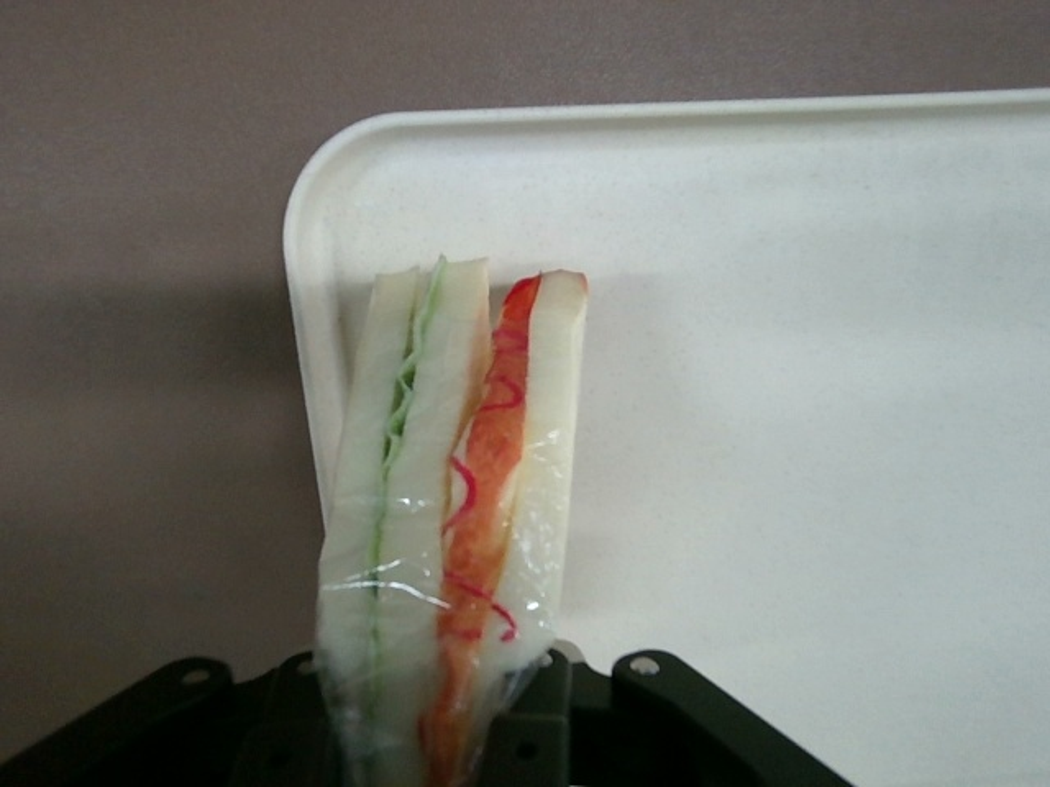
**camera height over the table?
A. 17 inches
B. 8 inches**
B.

